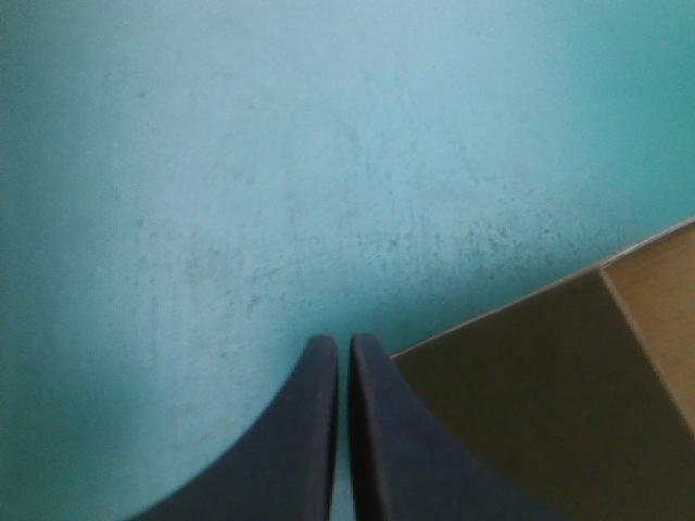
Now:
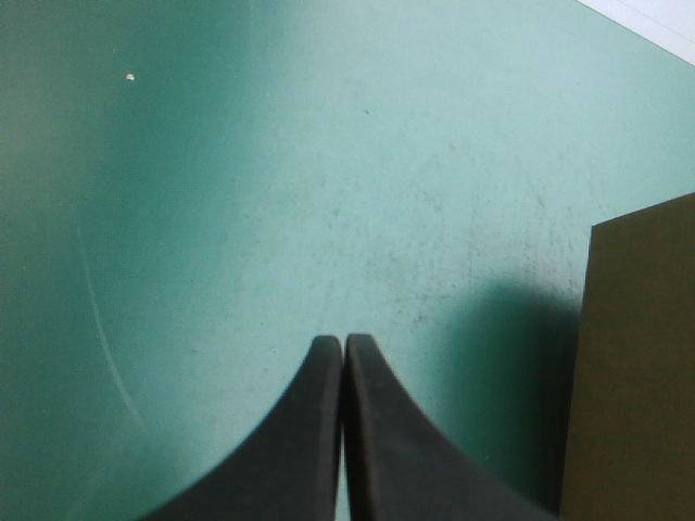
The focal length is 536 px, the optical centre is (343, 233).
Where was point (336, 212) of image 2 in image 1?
[140, 224]
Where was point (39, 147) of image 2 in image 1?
out of view
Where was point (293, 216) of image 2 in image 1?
[94, 246]
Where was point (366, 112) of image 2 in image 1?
[145, 94]
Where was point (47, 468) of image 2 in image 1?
out of view
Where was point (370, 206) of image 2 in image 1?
[177, 204]
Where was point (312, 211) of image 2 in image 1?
[113, 233]
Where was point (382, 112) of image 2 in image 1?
[164, 88]
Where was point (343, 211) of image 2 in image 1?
[149, 220]
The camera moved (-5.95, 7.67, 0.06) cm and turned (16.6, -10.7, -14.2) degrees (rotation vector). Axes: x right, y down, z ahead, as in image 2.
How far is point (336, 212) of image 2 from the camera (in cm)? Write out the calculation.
Match in image 1: (140, 224)
Lens distortion: small
With the camera's turn undone = (140, 224) rotated by (-16.6, 10.7, 14.2) degrees = (233, 341)
Shift in y = 341 - 212 = 129 px
Pixels from centre = 341 - 233 = 108 px
Depth = (focal length · move down - pixels from centre · move ahead) / shift = (536 · 7.67 - 108 · 0.06) / 129 = (4111.12 - 6.48) / 129 = 4104.64 / 129 = 31.8 cm
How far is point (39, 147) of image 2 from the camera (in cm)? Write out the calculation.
Match in image 1: out of view, so can't triangulate
Depth ≈ 26.7 cm
